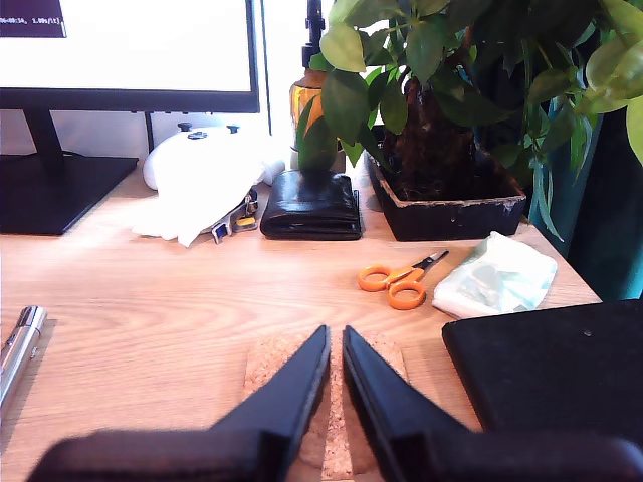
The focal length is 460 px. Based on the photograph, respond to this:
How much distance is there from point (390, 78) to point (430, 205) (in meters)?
0.114

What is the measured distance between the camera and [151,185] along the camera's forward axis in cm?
51.0

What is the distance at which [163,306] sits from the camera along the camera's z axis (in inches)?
13.54

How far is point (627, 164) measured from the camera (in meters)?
0.473

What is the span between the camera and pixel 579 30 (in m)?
0.337

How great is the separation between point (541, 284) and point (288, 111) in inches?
13.34

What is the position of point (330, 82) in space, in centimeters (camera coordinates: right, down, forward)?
(0.2, -13.4, 38.7)

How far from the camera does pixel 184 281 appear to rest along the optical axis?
37.0cm

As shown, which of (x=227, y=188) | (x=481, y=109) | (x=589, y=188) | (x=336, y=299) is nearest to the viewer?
(x=336, y=299)

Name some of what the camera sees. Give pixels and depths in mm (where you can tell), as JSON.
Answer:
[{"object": "black wallet", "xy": [312, 206], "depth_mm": 426}, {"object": "cork coaster", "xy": [332, 402]}, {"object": "potted plant", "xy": [452, 119], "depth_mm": 393}, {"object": "laser pointer", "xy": [18, 346], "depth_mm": 288}]

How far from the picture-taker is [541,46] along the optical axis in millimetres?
356

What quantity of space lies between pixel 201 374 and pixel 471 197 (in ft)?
1.025

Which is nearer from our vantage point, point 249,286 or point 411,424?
point 411,424

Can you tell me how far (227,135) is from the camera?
1.711 feet

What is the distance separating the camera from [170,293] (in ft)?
1.171

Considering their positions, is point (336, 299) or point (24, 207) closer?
point (336, 299)

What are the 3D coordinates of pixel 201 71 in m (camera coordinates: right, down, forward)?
(-0.105, -0.142, 0.384)

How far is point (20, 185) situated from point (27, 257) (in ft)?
0.500
